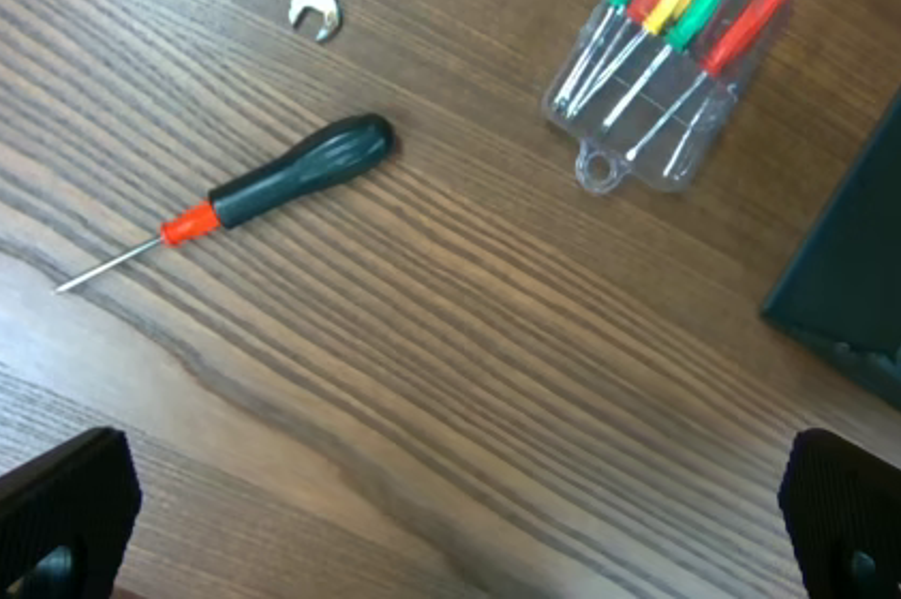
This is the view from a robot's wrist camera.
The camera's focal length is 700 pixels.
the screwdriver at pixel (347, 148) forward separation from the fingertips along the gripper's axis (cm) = 18.3
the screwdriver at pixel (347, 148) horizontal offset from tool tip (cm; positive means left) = 4.5
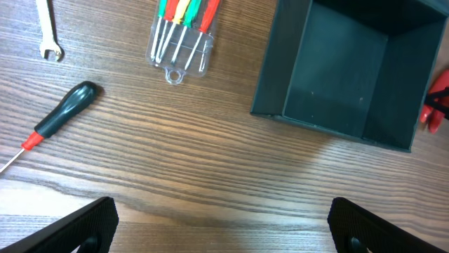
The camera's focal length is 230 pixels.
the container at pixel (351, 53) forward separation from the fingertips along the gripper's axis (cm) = 28.8
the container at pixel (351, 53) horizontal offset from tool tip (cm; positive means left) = -19.3
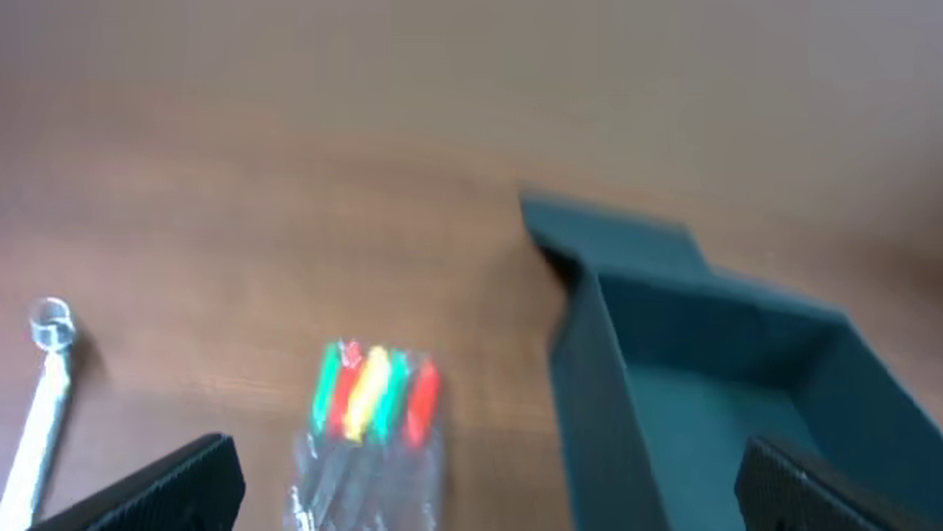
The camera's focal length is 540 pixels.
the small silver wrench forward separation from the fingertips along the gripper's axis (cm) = 16.0
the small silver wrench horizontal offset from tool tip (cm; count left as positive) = 22.7
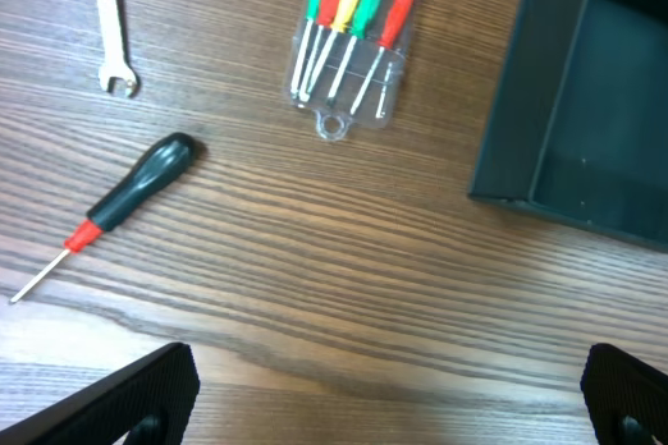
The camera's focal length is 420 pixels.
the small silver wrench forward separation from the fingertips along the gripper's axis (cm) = 19.2
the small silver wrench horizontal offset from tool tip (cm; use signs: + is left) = 16.8
